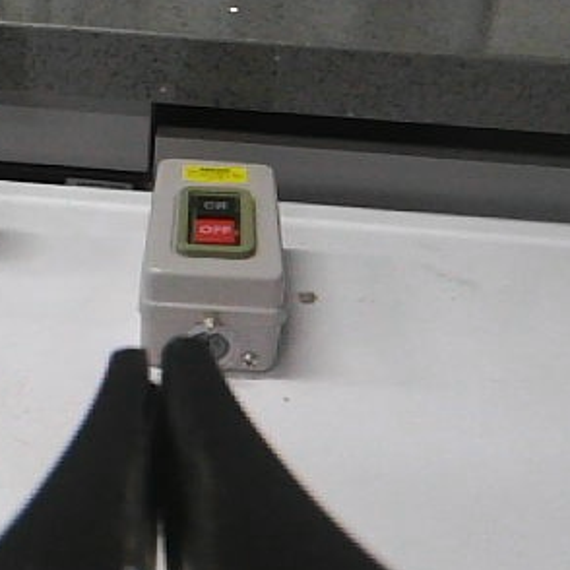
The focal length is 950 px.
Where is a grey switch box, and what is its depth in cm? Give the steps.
Location: (210, 280)
Endpoints: (144, 260), (283, 269)
Span in pixels = sqrt((283 - 144)**2 + (269 - 260)**2) = 139 px
Actual span ~ 5.6 cm
Distance = focal length * actual span / span in pixels = 950 * 5.6 / 139 = 38.3 cm
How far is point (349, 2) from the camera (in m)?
0.56
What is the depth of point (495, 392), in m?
0.40
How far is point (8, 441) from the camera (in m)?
0.36
